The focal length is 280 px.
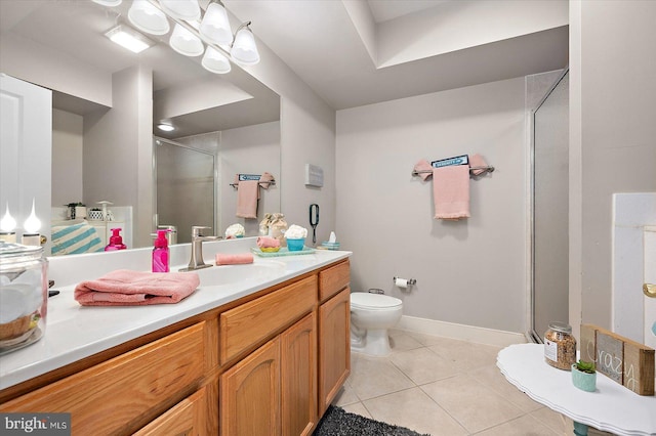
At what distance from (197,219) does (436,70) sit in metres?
2.01

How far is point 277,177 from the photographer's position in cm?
197

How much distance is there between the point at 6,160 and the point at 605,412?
177 centimetres

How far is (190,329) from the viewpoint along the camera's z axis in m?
0.67

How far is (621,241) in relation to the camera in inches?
42.2

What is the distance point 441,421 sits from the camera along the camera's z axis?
144 centimetres

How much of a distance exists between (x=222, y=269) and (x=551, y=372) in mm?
1277

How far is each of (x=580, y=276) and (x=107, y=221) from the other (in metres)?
1.91

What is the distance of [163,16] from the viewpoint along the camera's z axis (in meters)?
1.19

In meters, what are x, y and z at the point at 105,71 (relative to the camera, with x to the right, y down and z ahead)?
(-0.83, -0.55, 1.03)

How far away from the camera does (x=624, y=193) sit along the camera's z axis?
1.06m

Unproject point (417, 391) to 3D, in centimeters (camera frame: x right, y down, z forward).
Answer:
(55, 106, 169)

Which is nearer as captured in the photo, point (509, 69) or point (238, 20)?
point (238, 20)

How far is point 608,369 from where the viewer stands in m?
0.85

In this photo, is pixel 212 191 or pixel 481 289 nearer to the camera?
pixel 212 191

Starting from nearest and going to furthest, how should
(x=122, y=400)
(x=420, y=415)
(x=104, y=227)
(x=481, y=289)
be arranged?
1. (x=122, y=400)
2. (x=104, y=227)
3. (x=420, y=415)
4. (x=481, y=289)

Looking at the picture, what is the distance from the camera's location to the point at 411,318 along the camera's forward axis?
2590 millimetres

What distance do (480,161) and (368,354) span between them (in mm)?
1817

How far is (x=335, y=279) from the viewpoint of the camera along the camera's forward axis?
60.0 inches

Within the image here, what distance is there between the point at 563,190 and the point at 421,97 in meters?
1.39

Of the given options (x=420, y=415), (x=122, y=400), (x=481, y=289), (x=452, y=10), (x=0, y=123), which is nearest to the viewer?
(x=122, y=400)

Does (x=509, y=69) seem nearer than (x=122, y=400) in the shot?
No

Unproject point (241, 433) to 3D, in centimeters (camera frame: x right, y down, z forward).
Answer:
(-26, 65, 83)
